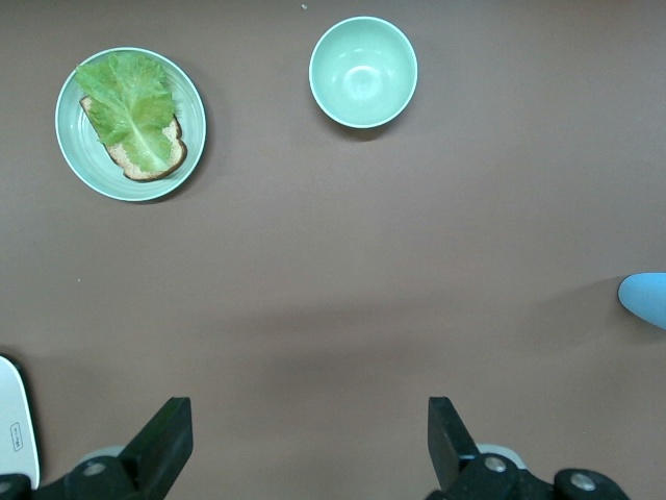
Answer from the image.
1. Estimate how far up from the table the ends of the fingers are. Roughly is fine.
415 millimetres
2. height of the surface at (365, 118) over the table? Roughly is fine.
21 millimetres
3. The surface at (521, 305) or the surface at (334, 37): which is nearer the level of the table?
The surface at (521, 305)
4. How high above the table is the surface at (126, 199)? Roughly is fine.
22 millimetres
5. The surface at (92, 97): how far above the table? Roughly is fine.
29 millimetres
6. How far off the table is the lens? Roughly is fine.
572 millimetres
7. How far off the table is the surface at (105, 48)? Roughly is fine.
0 millimetres
